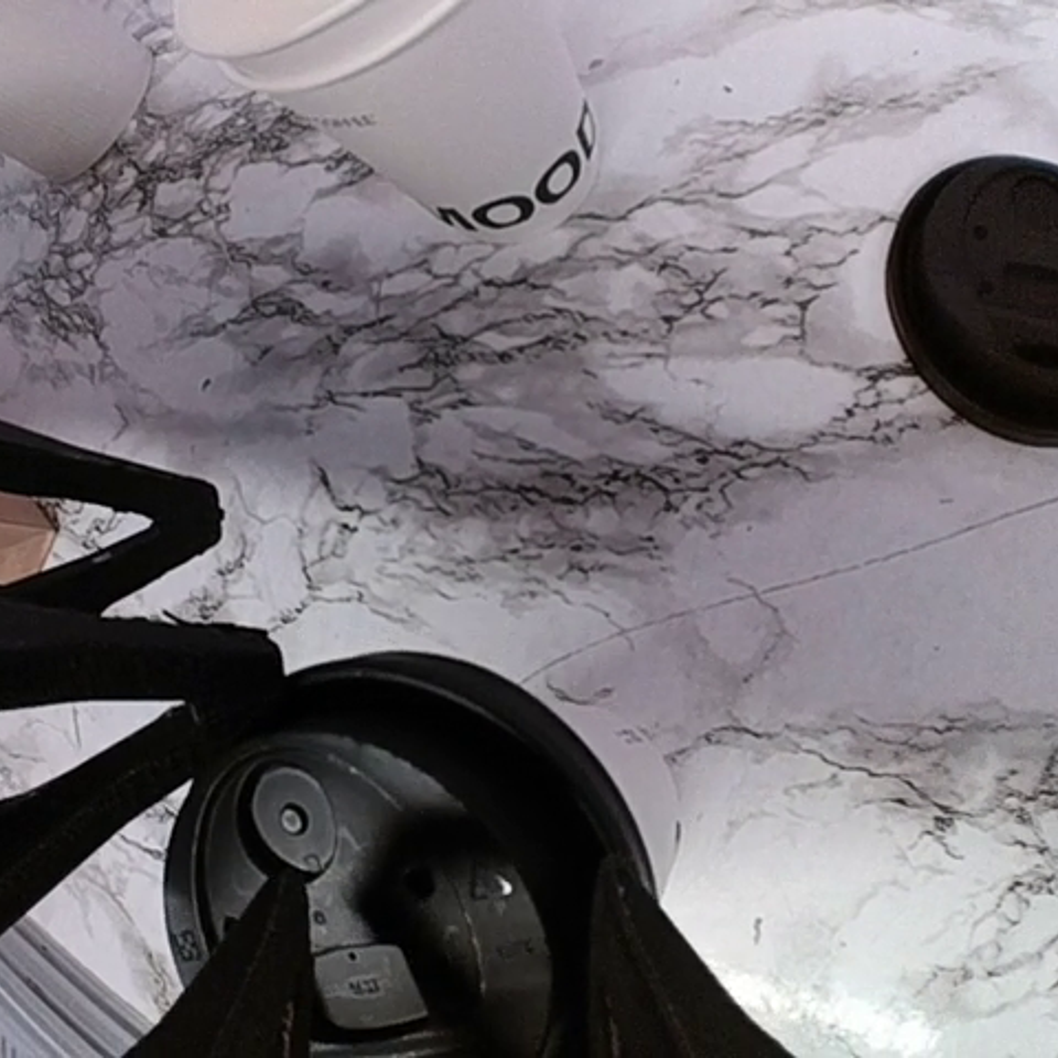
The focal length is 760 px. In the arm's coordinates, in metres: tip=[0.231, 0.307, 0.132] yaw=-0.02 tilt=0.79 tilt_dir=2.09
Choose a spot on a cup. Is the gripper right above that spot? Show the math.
Cup: at (450, 93)
Where the gripper would land: (452, 906)
Gap right in the picture ≈ -0.014 m
Gap up in the picture ≈ 0.167 m
Picture right, in the arm's axes = (cos(yaw), sin(yaw)) = (cos(-0.02), sin(-0.02)) = (1.000, -0.020)
Picture up, in the arm's axes = (-sin(yaw), cos(yaw)) = (0.020, 1.000)
Move = gap right × picture right + gap up × picture up = -0.014 × (1.000, -0.020) + 0.167 × (0.020, 1.000) = (-0.011, 0.167) m
Goal = tip + move = (0.231, 0.307) + (-0.011, 0.167) = (0.220, 0.474) m
Distance to move = √((-0.011)² + 0.167²) = 0.167 m
Lined up (within 0.02 m)? 0.167 ≥ 0.02, so no
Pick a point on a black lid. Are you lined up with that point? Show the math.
Black lid: at (1023, 281)
Where the gripper would land: (452, 906)
Gap right in the picture ≈ 0.121 m
Gap up in the picture ≈ 0.123 m
Picture right, in the arm's axes = (cos(yaw), sin(yaw)) = (cos(-0.02), sin(-0.02)) = (1.000, -0.020)
Picture up, in the arm's axes = (-sin(yaw), cos(yaw)) = (0.020, 1.000)
Move = gap right × picture right + gap up × picture up = 0.121 × (1.000, -0.020) + 0.123 × (0.020, 1.000) = (0.123, 0.121) m
Goal = tip + move = (0.231, 0.307) + (0.123, 0.121) = (0.354, 0.428) m
Distance to move = √(0.123² + 0.121²) = 0.173 m
Lined up (within 0.02 m)? 0.173 ≥ 0.02, so no
